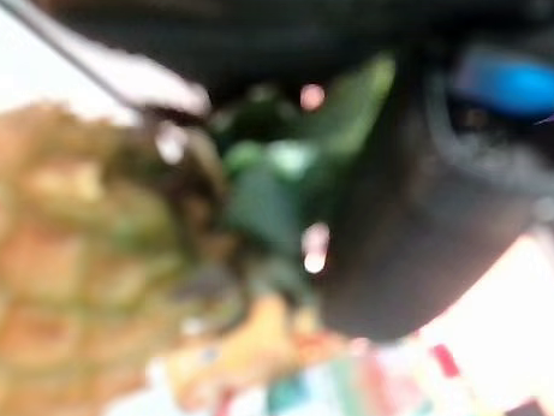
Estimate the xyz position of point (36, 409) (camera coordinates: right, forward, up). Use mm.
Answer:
(-56, 94, -48)

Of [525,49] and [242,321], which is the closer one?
[525,49]

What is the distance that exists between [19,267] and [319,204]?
0.081m

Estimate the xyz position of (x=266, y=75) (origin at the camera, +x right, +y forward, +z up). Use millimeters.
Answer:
(-2, 75, 28)

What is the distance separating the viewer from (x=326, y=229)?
10.1cm

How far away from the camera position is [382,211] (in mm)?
69

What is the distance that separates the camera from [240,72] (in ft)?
0.252

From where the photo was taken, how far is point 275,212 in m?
0.107

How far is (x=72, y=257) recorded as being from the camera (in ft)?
0.355

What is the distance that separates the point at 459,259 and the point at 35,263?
0.355 ft

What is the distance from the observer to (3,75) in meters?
0.773

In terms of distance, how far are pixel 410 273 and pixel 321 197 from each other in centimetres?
3.1

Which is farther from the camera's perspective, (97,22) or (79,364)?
(79,364)

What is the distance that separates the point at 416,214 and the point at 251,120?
56 mm

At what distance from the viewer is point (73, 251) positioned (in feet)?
0.357

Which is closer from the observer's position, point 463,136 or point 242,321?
point 463,136

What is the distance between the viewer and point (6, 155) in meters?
0.108
